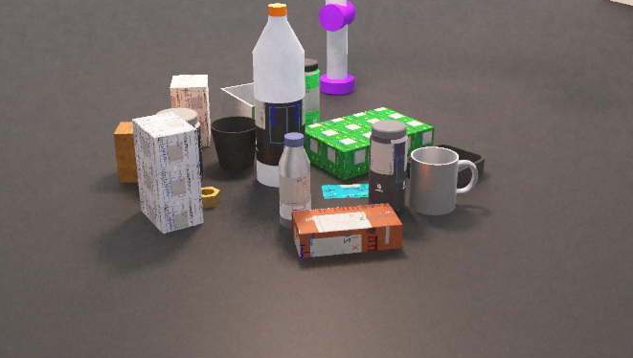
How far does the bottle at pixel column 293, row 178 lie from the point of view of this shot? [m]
1.18 meters

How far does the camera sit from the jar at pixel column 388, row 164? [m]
1.23 meters

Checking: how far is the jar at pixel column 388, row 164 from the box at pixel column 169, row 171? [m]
0.34 meters

